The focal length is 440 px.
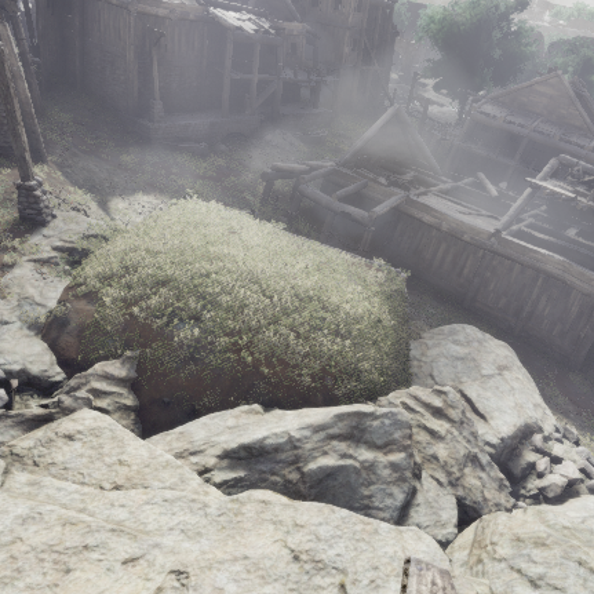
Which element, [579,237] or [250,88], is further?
[250,88]

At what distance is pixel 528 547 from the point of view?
21.8 feet

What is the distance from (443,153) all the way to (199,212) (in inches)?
1293

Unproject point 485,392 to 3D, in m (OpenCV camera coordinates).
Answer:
(5.95, 2.98, 13.39)

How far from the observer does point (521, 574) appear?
20.7 ft

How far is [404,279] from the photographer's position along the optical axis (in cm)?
1489

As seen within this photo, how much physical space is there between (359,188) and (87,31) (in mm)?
19260

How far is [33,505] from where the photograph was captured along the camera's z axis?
663cm

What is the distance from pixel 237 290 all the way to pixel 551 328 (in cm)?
1350

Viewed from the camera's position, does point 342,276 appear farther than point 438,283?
No

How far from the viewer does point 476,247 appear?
1895 cm

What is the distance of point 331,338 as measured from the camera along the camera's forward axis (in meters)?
11.3

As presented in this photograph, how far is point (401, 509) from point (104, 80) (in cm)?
2874

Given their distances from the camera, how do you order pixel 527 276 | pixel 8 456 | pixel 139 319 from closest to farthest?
pixel 8 456
pixel 139 319
pixel 527 276

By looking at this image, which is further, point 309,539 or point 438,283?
point 438,283

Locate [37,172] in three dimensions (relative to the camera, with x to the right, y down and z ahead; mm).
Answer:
(-10027, -4831, 18061)

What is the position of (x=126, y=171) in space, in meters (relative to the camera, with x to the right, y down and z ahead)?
(-8.65, -6.41, 23.37)

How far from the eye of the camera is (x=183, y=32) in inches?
1064

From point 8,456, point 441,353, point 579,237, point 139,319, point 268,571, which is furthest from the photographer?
point 579,237

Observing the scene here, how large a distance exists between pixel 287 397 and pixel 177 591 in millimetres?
4968

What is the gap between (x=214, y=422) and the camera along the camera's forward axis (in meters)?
9.24

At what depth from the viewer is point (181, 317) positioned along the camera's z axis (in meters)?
11.0

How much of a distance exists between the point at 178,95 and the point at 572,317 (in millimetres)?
25670
